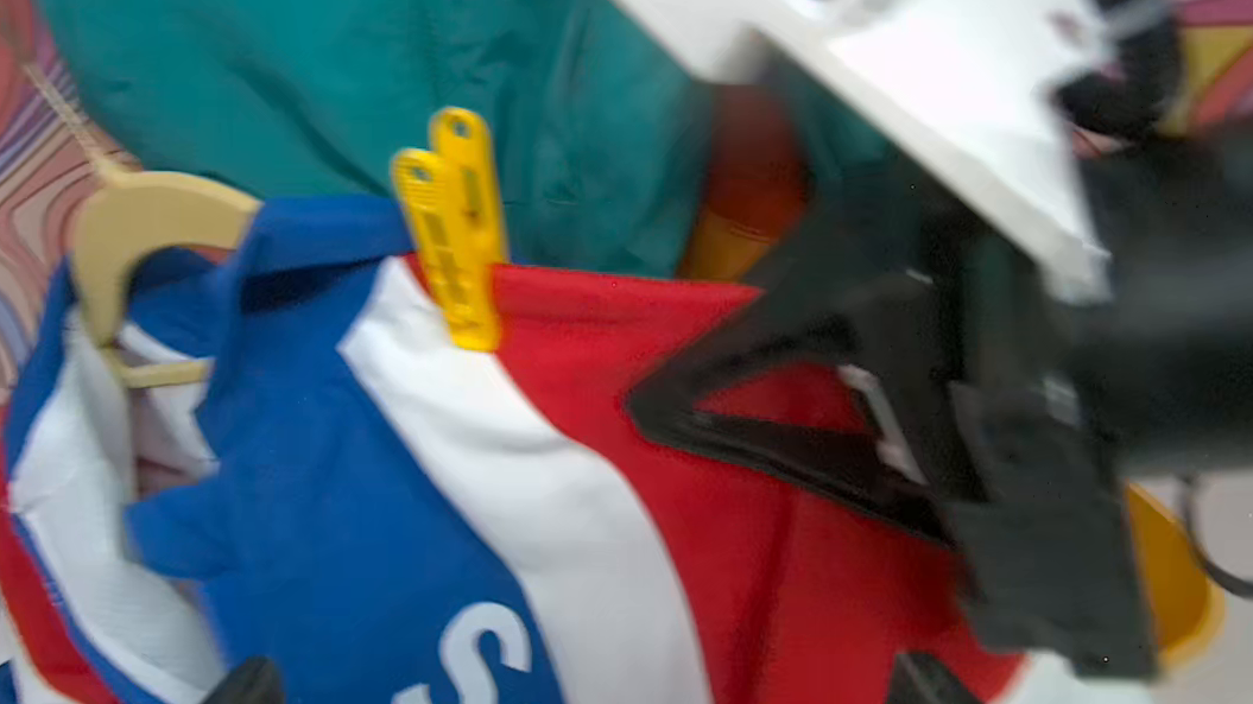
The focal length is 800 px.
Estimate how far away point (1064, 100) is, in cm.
13.6
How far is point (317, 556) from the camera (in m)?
0.221
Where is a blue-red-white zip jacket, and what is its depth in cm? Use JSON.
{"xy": [299, 537], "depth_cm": 22.0}
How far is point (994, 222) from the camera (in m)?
0.138
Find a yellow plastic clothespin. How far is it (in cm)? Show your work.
Pixel: (454, 243)
Opposite edges: (435, 115), (470, 351)
Apparent size = sqrt((470 - 435)**2 + (351 - 115)**2) = 239 px
Actual size ~ 5.8 cm
Depth = focal length * actual size / apparent size = 800 * 5.8 / 239 = 19.4 cm
